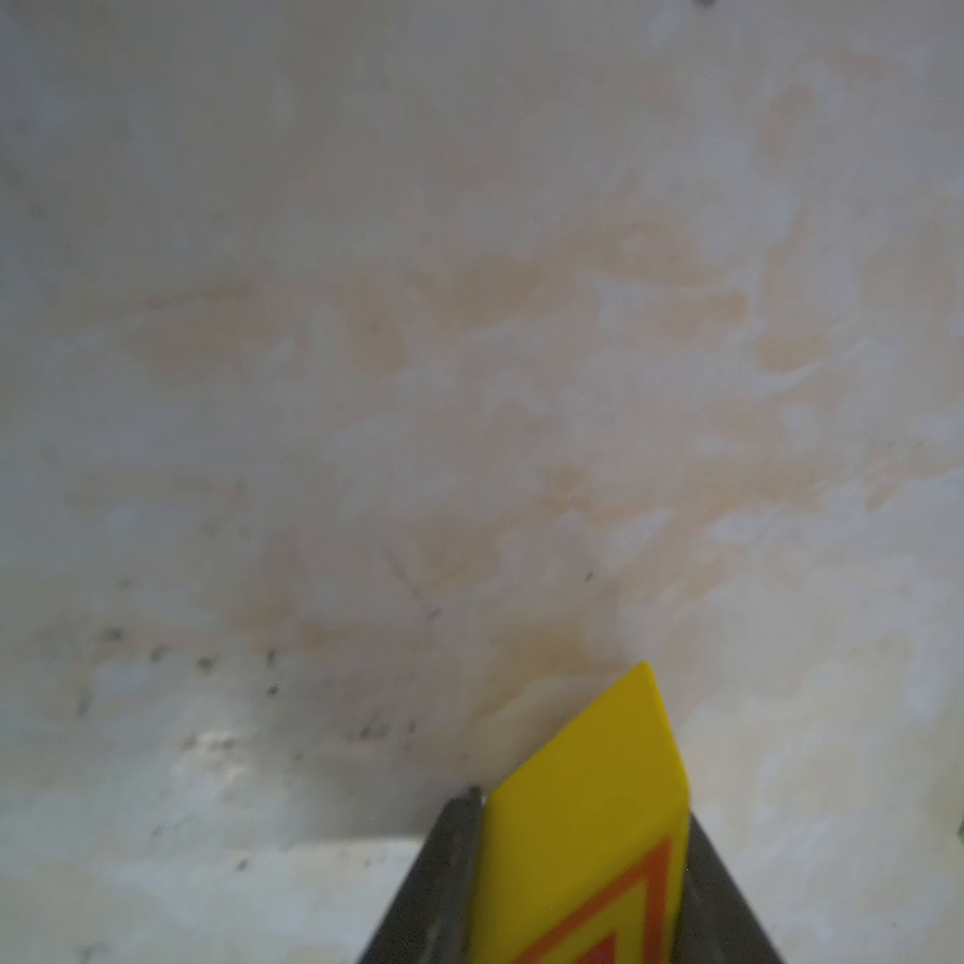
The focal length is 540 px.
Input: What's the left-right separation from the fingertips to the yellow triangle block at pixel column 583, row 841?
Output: Right 0.004 metres
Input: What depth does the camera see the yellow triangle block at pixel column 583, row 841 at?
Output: About 0.071 metres
